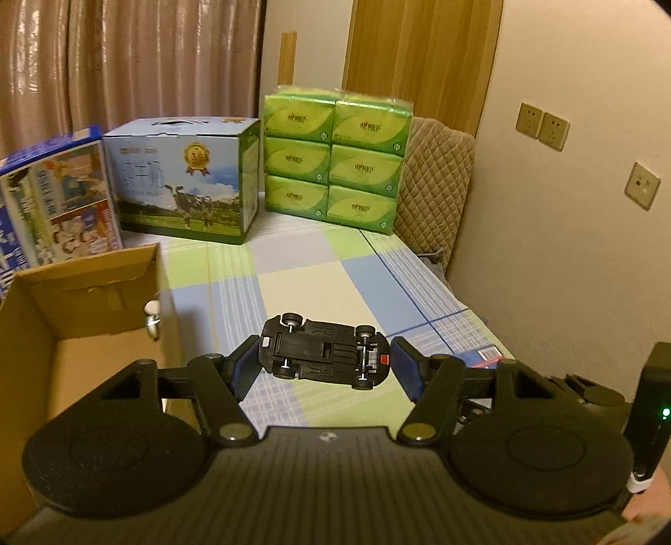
Depth-wise, the spot at 225,65 exceeds the spot at 322,284 by 66.4 cm.
Ranking the carton at 75,335 and the spot at 400,161 by depth, the farther comes out as the spot at 400,161.
The image puts the spot at 334,370 at a depth of 13.5 cm.
Measured from the camera, the spot at 300,255 is 54.3 cm away.
